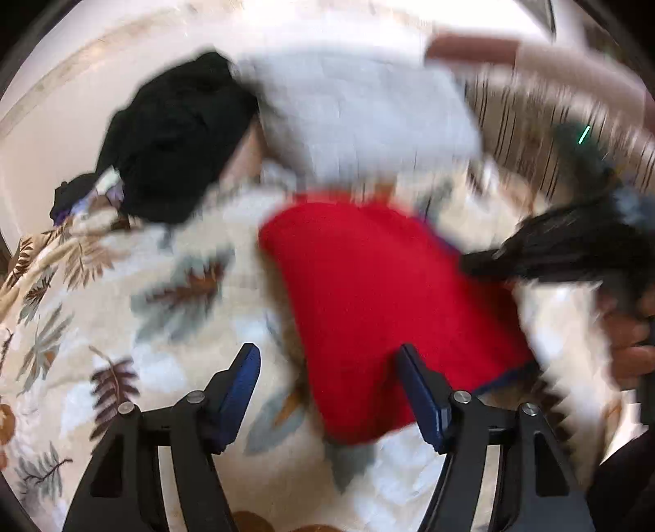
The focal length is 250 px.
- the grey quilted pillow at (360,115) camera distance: 392 mm
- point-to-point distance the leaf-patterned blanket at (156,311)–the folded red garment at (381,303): 231 mm
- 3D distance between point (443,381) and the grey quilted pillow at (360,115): 468 mm
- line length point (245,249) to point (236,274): 49 mm
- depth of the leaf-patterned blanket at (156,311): 226 mm
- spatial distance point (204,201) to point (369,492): 476 mm
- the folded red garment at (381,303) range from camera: 152 mm
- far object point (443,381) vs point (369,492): Point (369,492)
